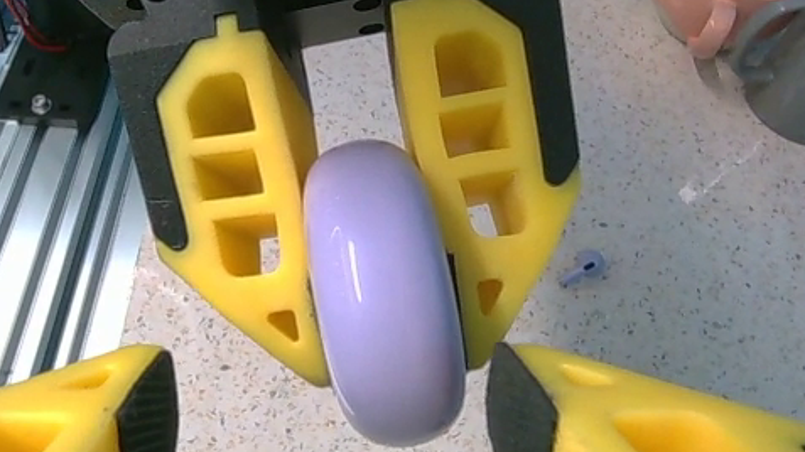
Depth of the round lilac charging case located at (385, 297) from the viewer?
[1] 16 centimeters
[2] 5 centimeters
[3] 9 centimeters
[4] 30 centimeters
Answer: 3
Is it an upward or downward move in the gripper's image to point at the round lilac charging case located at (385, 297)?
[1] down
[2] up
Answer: 2
